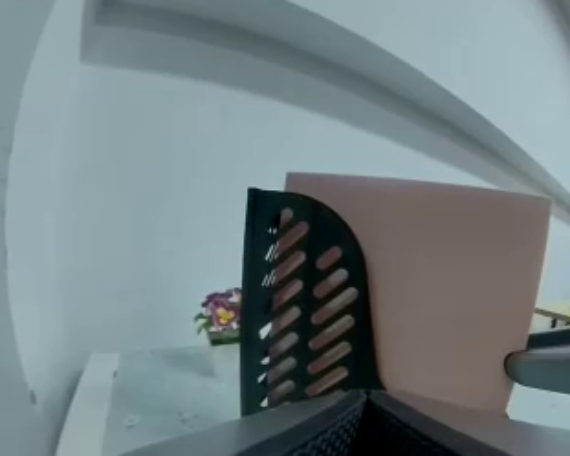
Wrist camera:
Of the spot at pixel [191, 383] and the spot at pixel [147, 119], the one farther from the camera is the spot at pixel [147, 119].
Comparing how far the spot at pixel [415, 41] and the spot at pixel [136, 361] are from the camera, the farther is the spot at pixel [415, 41].
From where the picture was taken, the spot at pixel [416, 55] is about 62.4 cm away.
